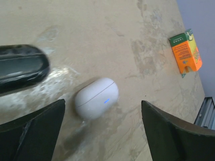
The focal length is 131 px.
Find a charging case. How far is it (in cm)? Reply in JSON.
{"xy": [96, 98], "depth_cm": 15.9}
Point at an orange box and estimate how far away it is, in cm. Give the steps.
Position in the image: (185, 50)
Opposite edges: (179, 34), (193, 71)
Apparent size = sqrt((193 - 179)^2 + (71 - 34)^2) = 40 px
True size ≈ 11.4 cm
Depth = focal length * true size / apparent size = 131 * 11.4 / 40 = 37.3 cm
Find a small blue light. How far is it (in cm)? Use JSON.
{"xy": [106, 100], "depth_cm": 16.8}
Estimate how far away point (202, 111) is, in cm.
49.3
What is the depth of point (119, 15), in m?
0.250
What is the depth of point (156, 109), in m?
0.115
